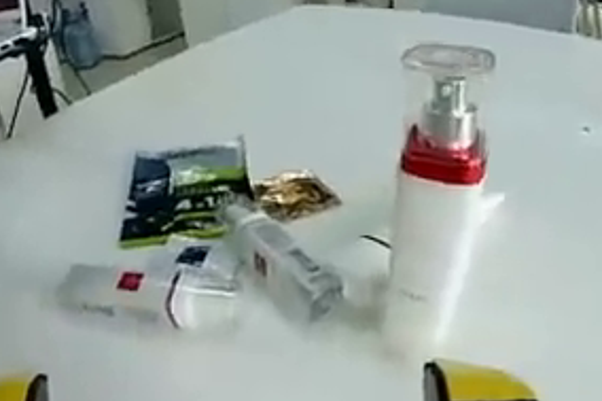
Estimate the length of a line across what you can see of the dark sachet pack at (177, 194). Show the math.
Physical size ~ 11.5 cm
Edge pixels: (125, 202), (249, 184)
Apparent size = sqrt((249 - 125)**2 + (202 - 184)**2) = 125 px
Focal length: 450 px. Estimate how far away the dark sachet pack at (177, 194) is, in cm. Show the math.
Distance = focal length * physical size / apparent size = 450 * 11.5 / 125 = 41.4 cm
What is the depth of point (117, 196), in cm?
42.0
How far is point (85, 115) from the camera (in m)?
0.624
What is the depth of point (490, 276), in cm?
26.6
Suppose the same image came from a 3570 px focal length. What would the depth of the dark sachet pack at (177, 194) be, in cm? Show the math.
Distance = focal length * physical size / apparent size = 3570 * 11.5 / 125 = 328.4 cm
